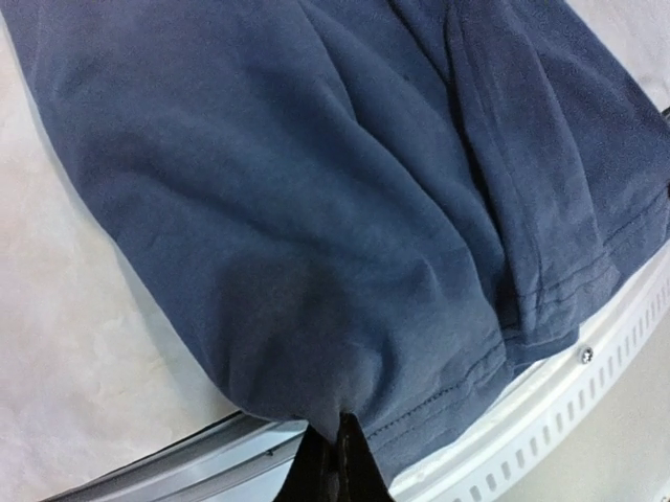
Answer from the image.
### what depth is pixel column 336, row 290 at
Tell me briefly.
Roughly 11.0 cm.

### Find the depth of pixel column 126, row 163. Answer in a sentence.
Its depth is about 10.2 cm.

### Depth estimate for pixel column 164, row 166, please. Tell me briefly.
Approximately 10.3 cm.

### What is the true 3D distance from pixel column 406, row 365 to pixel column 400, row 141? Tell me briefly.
Somewhere around 7.4 cm.

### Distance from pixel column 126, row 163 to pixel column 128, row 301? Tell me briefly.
About 4.8 cm.

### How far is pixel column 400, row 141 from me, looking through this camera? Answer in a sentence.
Pixel column 400, row 141 sits about 11.7 cm away.

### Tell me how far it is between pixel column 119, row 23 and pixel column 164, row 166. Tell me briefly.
Around 6.1 cm.

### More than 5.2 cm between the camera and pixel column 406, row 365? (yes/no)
yes

